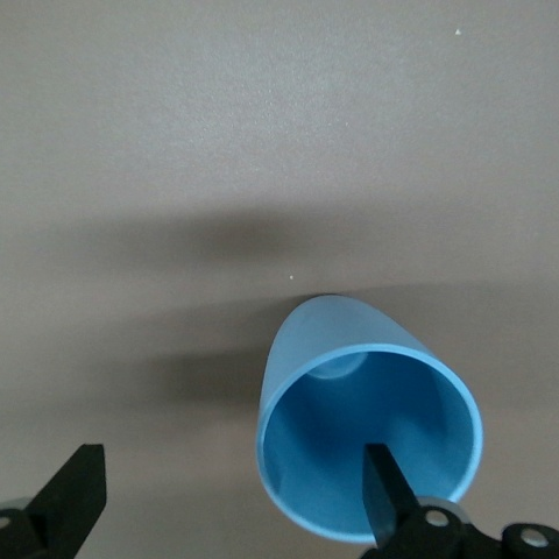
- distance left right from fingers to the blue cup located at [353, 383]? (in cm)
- right 6.1 cm
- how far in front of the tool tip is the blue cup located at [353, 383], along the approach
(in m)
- 0.093 m
